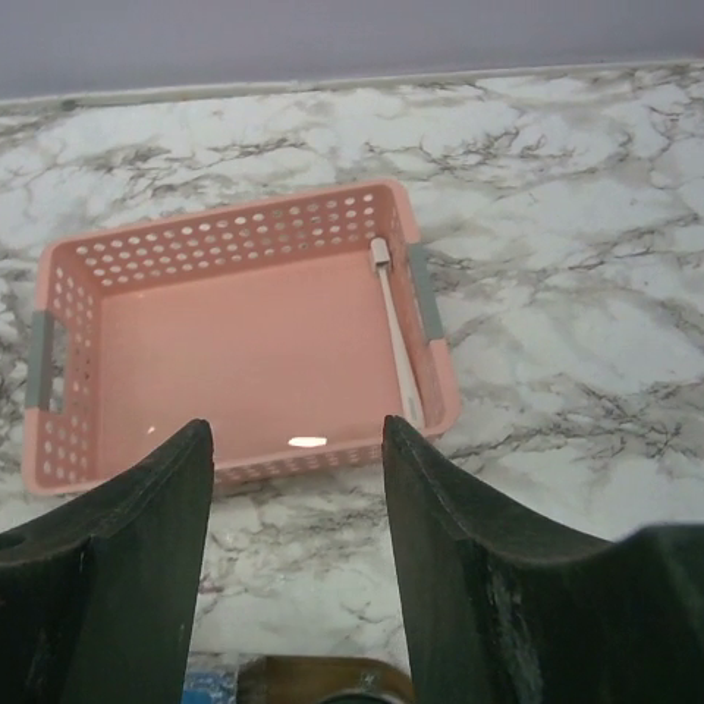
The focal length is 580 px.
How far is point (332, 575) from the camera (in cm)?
41.4
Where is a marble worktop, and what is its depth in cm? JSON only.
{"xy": [609, 294], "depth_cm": 47.9}
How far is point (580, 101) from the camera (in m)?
0.57
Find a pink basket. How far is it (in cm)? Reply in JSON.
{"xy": [244, 229], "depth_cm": 47.9}
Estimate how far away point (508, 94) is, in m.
0.58
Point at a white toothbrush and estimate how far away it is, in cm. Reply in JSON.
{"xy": [396, 330], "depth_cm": 47.5}
